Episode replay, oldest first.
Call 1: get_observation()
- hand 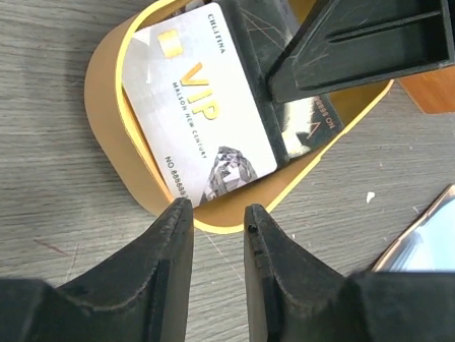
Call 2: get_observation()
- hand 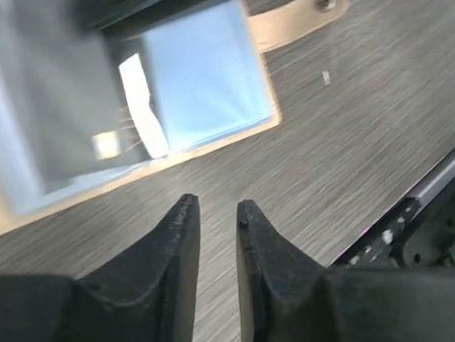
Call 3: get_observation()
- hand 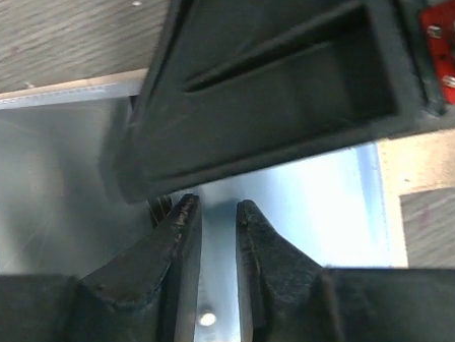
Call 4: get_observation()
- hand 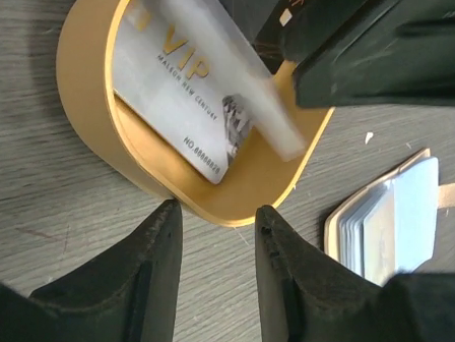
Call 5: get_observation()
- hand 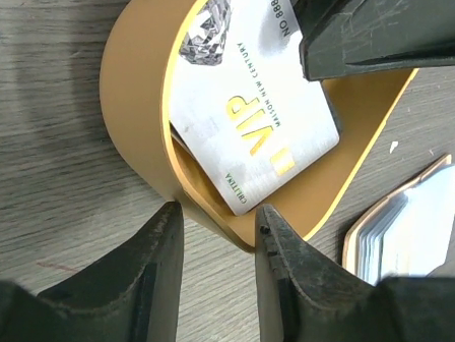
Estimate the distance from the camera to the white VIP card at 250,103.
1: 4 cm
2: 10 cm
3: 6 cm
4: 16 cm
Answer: 4
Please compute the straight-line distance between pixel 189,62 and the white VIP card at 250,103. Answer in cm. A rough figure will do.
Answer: 3 cm
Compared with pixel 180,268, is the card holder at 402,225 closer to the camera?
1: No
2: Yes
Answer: 1
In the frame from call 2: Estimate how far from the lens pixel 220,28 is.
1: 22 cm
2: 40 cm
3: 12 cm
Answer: 1
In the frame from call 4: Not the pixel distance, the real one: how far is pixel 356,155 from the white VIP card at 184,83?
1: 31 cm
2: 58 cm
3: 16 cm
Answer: 3
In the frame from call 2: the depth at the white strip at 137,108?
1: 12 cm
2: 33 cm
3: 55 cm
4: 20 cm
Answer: 4
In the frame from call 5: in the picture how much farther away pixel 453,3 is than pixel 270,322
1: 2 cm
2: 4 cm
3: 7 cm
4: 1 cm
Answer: 2
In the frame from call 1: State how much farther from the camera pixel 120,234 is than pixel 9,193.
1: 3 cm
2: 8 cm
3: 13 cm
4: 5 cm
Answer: 1
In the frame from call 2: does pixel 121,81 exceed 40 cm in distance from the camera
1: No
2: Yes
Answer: 1
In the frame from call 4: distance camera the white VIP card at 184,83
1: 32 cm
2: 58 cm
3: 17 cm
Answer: 3
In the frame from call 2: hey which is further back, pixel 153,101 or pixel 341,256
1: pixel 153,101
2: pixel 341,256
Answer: 2
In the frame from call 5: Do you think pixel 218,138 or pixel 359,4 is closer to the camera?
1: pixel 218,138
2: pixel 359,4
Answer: 2
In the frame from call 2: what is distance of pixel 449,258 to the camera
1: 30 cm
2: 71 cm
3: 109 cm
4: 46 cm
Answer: 1
